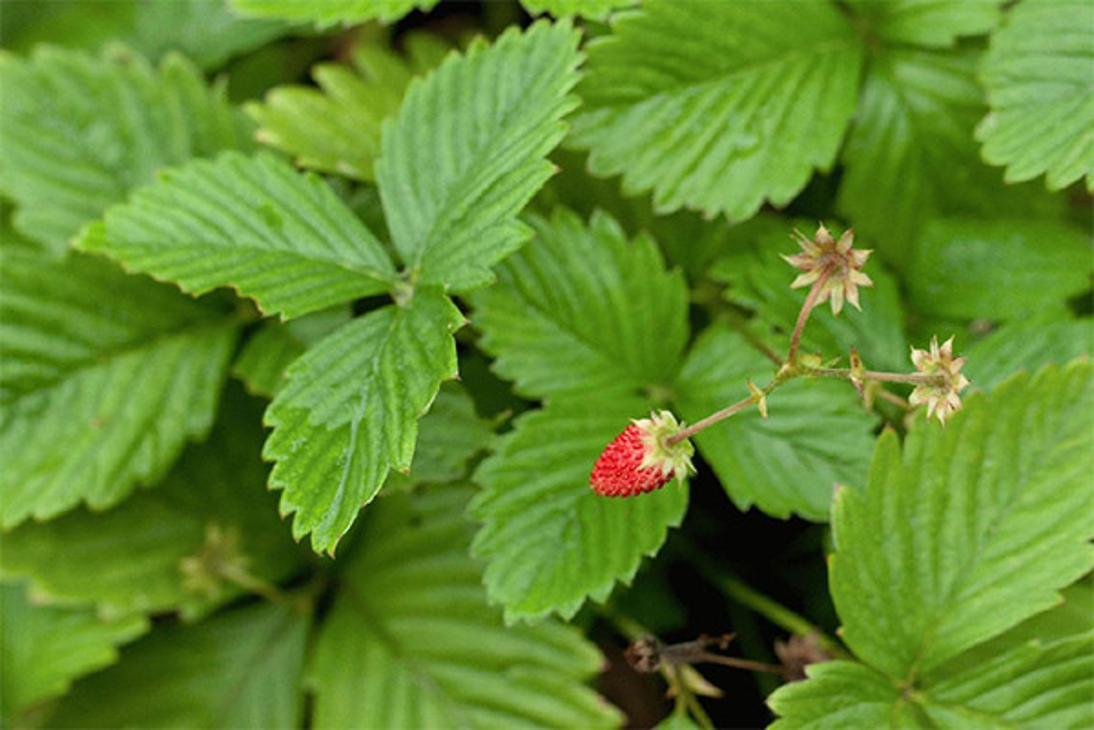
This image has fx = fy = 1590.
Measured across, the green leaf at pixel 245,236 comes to 0.020 m.
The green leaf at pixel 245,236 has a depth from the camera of 0.235 m.
